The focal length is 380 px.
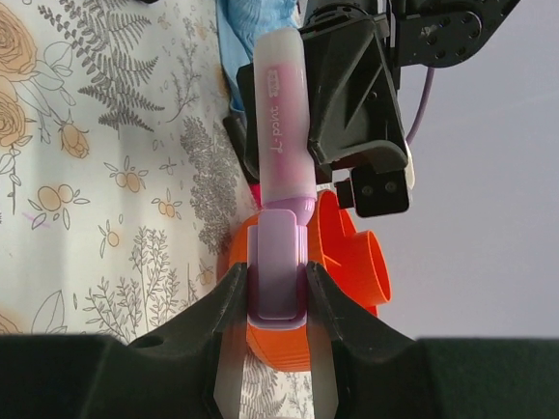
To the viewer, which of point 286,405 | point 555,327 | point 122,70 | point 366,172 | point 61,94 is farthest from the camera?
point 555,327

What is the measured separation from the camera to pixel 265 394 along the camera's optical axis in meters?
0.331

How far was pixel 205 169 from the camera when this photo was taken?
1.069 feet

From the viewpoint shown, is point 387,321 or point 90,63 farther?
point 387,321

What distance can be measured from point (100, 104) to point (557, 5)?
741 mm

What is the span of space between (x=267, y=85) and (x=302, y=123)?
0.88 inches

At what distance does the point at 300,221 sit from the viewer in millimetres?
153

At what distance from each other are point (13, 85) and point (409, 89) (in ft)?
2.202

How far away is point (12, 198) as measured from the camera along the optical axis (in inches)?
6.70

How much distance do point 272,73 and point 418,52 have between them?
0.151 meters

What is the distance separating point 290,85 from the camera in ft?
0.523

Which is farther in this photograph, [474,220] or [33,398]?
[474,220]

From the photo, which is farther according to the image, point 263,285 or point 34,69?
point 34,69

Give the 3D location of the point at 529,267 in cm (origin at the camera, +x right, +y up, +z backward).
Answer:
(39.4, -9.2, -58.7)

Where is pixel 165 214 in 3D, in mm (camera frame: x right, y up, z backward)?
(-79, -4, -265)

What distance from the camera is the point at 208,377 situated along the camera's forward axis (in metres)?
0.064

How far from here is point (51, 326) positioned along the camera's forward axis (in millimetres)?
172

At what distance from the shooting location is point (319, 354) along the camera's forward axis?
9.1cm

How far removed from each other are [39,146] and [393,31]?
23.5cm

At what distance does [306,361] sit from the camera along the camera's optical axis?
27.8 cm

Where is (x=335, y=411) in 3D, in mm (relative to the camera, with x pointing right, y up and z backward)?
(9, -34, -63)

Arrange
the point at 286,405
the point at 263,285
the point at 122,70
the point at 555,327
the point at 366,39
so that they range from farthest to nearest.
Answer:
the point at 555,327, the point at 286,405, the point at 122,70, the point at 366,39, the point at 263,285

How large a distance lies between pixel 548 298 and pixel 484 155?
24.8 centimetres
